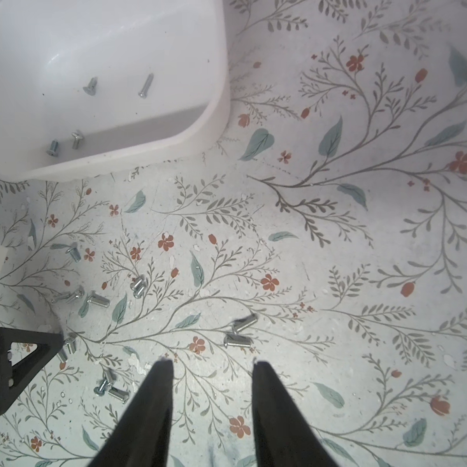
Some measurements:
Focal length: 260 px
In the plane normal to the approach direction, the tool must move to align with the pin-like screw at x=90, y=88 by 0.134 m left and 0.088 m up.
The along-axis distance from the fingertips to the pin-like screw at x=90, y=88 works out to 0.255 m.
